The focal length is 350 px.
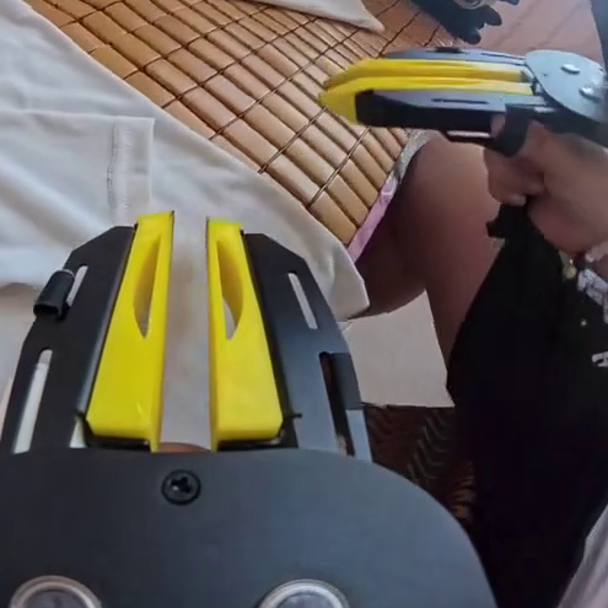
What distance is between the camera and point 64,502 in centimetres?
4.3

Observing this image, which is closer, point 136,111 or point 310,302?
point 310,302

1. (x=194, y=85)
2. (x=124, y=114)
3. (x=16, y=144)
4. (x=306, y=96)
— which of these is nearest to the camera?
(x=16, y=144)

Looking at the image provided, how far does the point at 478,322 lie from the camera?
0.901 ft

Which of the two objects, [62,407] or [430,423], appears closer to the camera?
[62,407]

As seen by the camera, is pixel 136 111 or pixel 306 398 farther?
pixel 136 111

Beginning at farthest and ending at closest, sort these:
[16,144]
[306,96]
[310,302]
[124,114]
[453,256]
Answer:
[453,256] > [306,96] > [124,114] > [16,144] > [310,302]

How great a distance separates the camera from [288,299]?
0.308 ft

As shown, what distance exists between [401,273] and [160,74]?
307 millimetres

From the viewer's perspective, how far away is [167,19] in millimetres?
198

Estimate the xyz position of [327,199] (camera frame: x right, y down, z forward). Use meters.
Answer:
(0.018, -0.069, 0.230)

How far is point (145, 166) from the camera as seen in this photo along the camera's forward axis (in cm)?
16.5

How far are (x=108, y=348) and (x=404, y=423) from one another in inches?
14.36

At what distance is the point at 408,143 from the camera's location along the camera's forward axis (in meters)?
0.31

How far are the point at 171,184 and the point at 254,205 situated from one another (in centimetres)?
5.1

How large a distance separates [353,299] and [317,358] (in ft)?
0.48

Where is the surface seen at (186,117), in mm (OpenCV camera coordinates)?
(-71, -118, 188)

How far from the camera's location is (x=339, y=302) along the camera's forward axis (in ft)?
0.73

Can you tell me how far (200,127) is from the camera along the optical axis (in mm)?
192

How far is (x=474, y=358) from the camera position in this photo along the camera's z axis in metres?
0.28

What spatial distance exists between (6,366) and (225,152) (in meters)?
0.17

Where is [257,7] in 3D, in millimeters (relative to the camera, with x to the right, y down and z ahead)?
(-26, -281, 253)

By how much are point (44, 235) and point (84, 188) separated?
3.3 centimetres
